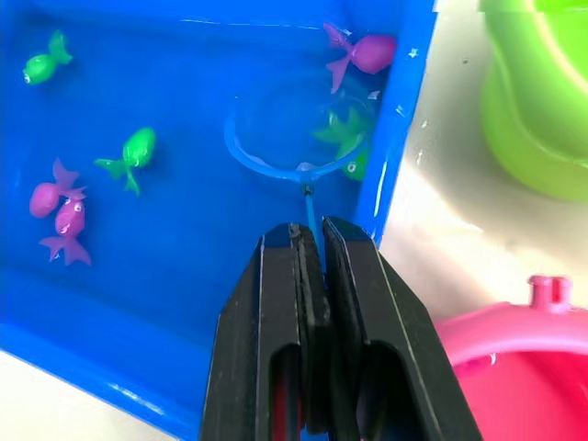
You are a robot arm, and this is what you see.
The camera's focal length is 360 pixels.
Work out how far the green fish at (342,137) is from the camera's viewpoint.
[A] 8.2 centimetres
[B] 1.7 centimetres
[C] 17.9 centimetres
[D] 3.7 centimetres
[C]
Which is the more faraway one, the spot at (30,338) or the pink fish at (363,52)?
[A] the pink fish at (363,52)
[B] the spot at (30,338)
[A]
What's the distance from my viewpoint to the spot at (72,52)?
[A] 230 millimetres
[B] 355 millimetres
[A]
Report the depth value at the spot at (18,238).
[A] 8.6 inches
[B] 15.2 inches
[A]
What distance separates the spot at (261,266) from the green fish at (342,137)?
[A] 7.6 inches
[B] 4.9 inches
[B]
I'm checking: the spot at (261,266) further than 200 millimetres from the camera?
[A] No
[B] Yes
[A]
